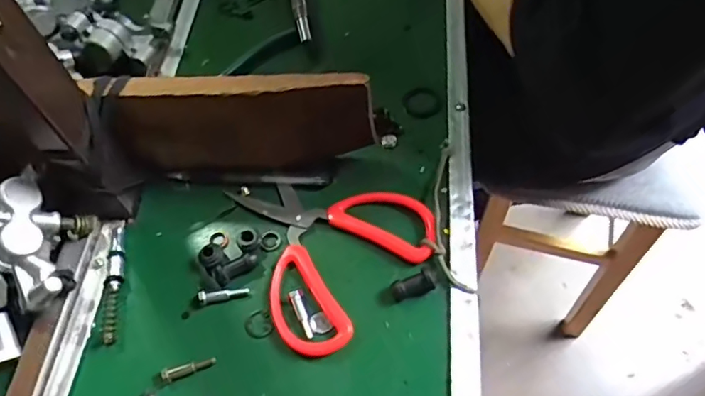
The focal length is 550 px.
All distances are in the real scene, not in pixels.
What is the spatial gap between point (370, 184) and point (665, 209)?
0.389 metres

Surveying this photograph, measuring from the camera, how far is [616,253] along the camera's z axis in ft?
2.704

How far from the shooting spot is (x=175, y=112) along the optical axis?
0.388m

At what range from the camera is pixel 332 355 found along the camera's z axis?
0.368 metres

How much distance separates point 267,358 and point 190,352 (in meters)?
0.055

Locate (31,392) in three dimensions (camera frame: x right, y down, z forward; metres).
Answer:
(-0.213, 0.129, 0.367)

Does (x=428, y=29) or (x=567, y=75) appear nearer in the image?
(x=567, y=75)

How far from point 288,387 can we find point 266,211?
134mm

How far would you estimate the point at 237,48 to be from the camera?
532 millimetres

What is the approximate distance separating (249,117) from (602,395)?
94.4cm

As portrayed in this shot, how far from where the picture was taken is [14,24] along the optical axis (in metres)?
0.304

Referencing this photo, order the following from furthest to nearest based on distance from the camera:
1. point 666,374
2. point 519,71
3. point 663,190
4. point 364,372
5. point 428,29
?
point 666,374
point 663,190
point 428,29
point 519,71
point 364,372

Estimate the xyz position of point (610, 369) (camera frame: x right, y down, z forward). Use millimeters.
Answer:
(492, 328, 1054)

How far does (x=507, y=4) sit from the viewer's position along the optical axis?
1.248 ft

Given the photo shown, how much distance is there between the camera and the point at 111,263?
408mm

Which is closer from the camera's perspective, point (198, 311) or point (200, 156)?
point (198, 311)

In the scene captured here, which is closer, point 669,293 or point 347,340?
point 347,340

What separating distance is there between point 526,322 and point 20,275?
0.925 metres

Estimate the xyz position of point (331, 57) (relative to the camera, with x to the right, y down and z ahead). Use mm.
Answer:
(-20, -133, 522)

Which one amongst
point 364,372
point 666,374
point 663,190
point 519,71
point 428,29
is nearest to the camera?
point 364,372

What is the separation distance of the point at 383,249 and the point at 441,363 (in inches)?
3.57

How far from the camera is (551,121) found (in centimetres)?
43.2

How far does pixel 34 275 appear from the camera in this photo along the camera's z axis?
378 mm
